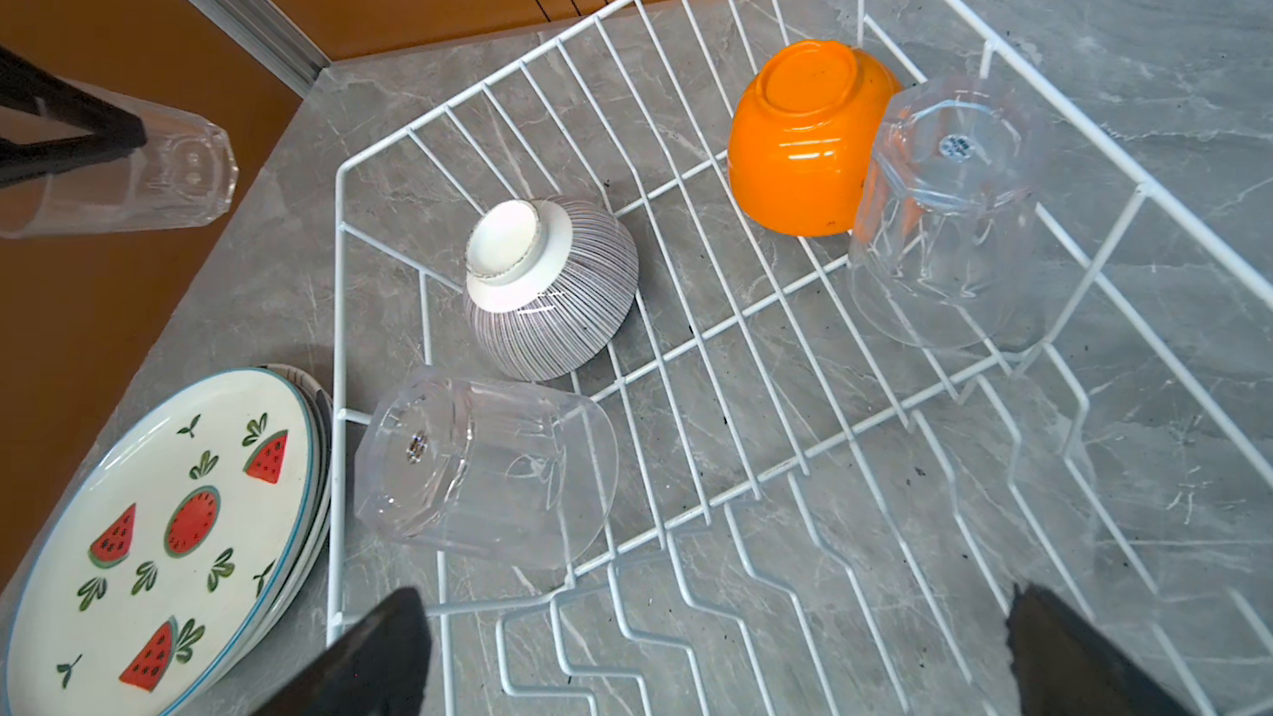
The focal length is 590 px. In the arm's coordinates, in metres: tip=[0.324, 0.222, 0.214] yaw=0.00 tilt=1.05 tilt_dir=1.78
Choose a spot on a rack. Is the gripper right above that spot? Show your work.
Rack: pixel (851, 481)
Where the gripper would land: (864, 646)
Gap right in the image ≈ 0.003 m
Gap up in the image ≈ 0.066 m
Image right, in the arm's axes = (cos(yaw), sin(yaw)) = (cos(0.00), sin(0.00)) = (1.000, 0.000)
Image up, in the arm's axes = (-sin(yaw), cos(yaw)) = (0.000, 1.000)
Move = gap right * image right + gap up * image up = 0.003 * (1.000, 0.000) + 0.066 * (0.000, 1.000) = (0.003, 0.066) m
Target = tip + move = (0.324, 0.222) + (0.003, 0.066) = (0.327, 0.288) m
Distance to move = sqrt(0.003^2 + 0.066^2) = 0.066 m
Lined up (within 0.02 m)? 0.066 >= 0.02, so no
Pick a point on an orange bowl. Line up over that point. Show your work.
Orange bowl: pixel (810, 110)
Where the gripper would land: (864, 646)
Gap right in the image ≈ 0.012 m, after correcting for the viewing angle (in raw pixels, the point is left of the landing spot)
Gap up in the image ≈ 0.224 m
Image right, in the arm's axes = (cos(yaw), sin(yaw)) = (cos(0.00), sin(0.00)) = (1.000, 0.000)
Image up, in the arm's axes = (-sin(yaw), cos(yaw)) = (0.000, 1.000)
Move = gap right * image right + gap up * image up = 0.012 * (1.000, 0.000) + 0.224 * (0.000, 1.000) = (0.012, 0.224) m
Target = tip + move = (0.324, 0.222) + (0.012, 0.224) = (0.336, 0.446) m
Distance to move = sqrt(0.012^2 + 0.224^2) = 0.224 m
Lined up already (within 0.02 m)? 0.224 >= 0.02, so no
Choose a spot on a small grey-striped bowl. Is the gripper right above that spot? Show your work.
Small grey-striped bowl: pixel (548, 256)
Where the gripper would land: (864, 646)
Gap right in the image ≈ -0.141 m
Gap up in the image ≈ 0.177 m
Image right, in the arm's axes = (cos(yaw), sin(yaw)) = (cos(0.00), sin(0.00)) = (1.000, 0.000)
Image up, in the arm's axes = (-sin(yaw), cos(yaw)) = (0.000, 1.000)
Move = gap right * image right + gap up * image up = -0.141 * (1.000, 0.000) + 0.177 * (0.000, 1.000) = (-0.141, 0.177) m
Target = tip + move = (0.324, 0.222) + (-0.141, 0.177) = (0.183, 0.399) m
Distance to move = sqrt((-0.141)^2 + 0.177^2) = 0.226 m
Lined up (within 0.02 m)? 0.226 >= 0.02, so no
